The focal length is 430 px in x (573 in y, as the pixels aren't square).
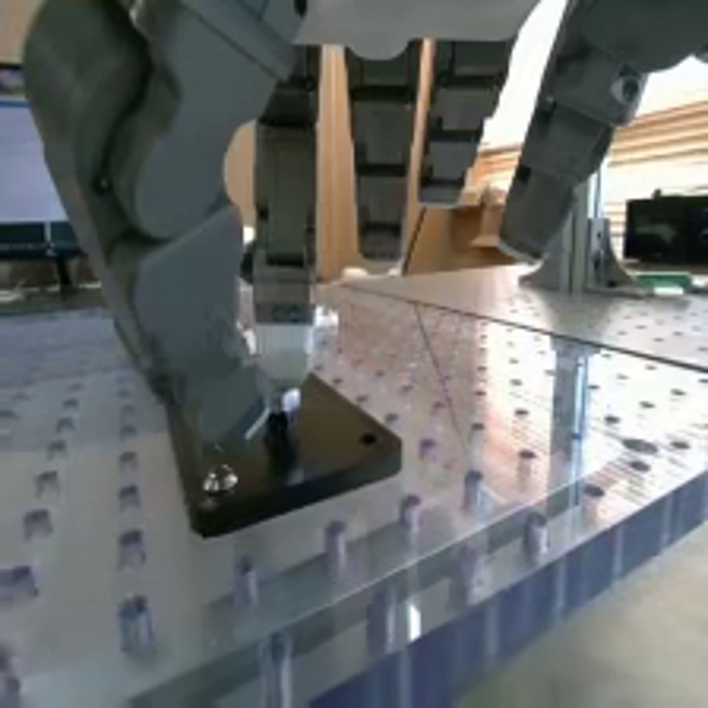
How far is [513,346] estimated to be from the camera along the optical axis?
0.906ft

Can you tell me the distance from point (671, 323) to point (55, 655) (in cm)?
38.1

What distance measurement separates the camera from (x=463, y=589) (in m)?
0.099

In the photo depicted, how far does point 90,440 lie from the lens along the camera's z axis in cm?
17.3

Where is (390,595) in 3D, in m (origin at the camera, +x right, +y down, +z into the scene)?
(0.007, 0.042, 0.098)

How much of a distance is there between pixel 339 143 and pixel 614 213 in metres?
1.765

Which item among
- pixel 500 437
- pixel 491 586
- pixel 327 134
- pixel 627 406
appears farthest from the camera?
pixel 327 134

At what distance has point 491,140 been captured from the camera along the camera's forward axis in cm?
342.0

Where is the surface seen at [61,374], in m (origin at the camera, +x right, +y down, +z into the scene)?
(-0.179, 0.010, 0.259)

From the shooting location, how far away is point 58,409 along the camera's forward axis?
0.676ft

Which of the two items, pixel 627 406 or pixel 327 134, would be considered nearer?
pixel 627 406

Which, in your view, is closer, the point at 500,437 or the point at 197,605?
the point at 197,605

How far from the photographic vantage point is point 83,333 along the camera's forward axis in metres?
0.363

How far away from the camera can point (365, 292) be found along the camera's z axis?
515mm

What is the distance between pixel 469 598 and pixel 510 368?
0.509 ft

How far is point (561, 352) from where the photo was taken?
0.860 feet

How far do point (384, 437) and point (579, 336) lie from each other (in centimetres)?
20.8

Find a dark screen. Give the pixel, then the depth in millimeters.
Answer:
(665, 232), 2353 millimeters

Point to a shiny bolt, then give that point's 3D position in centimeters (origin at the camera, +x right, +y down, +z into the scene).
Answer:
(219, 478), at (-4.0, 2.7, 12.4)

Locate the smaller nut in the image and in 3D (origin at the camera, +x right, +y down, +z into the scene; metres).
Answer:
[286,402], at (-0.024, 0.012, 0.141)
